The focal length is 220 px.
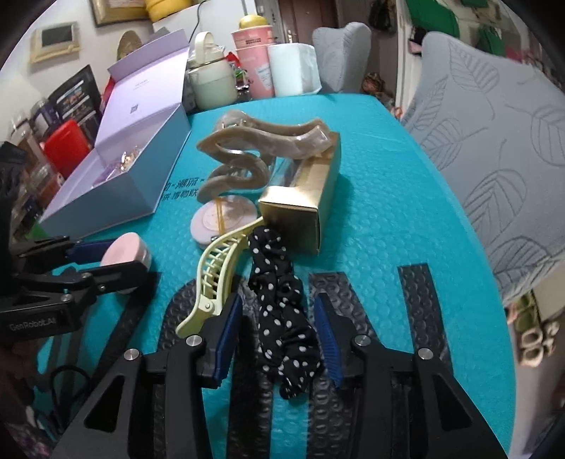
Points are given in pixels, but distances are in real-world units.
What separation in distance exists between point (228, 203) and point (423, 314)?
16.5cm

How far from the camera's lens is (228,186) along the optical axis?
0.542ft

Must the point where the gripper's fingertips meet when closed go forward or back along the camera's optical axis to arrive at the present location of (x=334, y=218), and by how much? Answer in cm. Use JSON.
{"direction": "forward", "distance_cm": 3.5}

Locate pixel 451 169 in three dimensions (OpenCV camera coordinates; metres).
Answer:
(0.244, -0.101, 0.221)

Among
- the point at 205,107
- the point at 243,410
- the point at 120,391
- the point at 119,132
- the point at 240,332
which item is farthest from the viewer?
the point at 205,107

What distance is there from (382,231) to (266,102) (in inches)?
13.00

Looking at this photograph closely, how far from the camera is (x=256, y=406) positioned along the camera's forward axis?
0.304 ft

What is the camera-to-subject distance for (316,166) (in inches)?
5.32

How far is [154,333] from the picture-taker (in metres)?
0.125

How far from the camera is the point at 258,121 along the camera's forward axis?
13.9 centimetres

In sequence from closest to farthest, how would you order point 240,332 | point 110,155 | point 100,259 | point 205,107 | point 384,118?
point 240,332 < point 100,259 < point 384,118 < point 110,155 < point 205,107

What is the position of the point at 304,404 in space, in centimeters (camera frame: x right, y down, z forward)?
(1.4, 8.6, 9.0)

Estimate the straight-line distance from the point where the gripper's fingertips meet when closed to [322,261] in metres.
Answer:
0.040

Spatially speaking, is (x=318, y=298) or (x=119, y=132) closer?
(x=318, y=298)

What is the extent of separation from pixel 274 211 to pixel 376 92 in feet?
7.360

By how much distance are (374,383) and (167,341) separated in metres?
0.127

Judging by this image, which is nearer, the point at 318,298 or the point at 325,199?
the point at 318,298

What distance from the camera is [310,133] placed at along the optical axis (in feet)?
0.424

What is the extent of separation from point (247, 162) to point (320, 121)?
0.196ft

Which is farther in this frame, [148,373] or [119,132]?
[119,132]

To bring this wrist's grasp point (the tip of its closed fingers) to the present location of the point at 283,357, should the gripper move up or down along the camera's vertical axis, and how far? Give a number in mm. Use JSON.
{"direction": "down", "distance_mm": 20}

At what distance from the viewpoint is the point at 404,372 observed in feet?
0.194

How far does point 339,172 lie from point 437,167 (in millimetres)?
195

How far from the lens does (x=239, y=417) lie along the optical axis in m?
0.089

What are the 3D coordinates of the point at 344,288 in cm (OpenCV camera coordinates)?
(4.2, 3.0, 12.9)

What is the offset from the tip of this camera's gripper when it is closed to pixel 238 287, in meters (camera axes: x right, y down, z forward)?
(-0.027, -0.006, 0.011)

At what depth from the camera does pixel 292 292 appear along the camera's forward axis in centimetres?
10.9
